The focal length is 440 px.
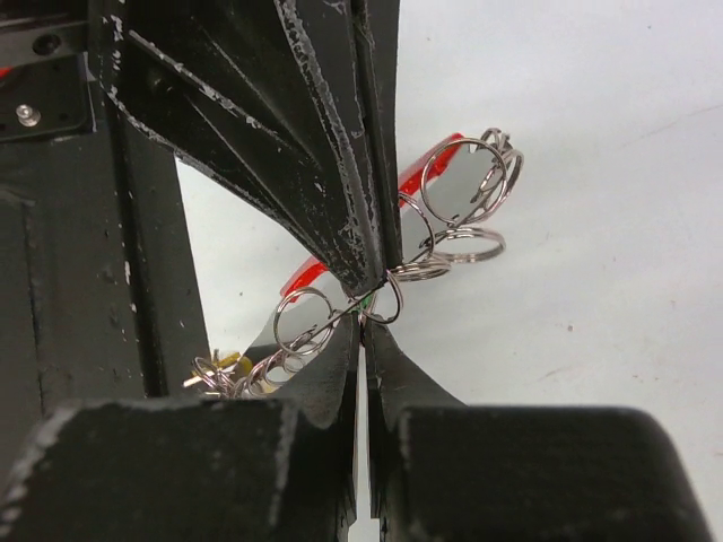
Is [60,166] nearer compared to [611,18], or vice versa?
[60,166]

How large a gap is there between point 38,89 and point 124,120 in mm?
56

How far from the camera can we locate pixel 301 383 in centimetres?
8.8

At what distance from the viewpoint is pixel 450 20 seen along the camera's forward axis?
373 mm

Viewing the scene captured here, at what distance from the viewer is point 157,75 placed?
0.107 metres

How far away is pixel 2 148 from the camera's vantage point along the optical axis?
306 mm

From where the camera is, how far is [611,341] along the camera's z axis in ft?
1.046

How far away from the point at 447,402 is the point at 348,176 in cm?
5.3

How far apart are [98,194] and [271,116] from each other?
266 mm

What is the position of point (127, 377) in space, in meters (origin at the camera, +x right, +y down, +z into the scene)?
(-0.153, 0.066, 0.281)

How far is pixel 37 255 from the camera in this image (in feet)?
0.958

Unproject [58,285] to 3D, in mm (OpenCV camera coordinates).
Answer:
(-204, 7, 289)

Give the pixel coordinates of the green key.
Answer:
(367, 303)

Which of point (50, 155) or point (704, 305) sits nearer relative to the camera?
point (50, 155)

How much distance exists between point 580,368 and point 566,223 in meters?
0.110

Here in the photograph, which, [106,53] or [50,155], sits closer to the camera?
[106,53]

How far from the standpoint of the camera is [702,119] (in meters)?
0.373

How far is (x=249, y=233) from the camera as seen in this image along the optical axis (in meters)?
0.313
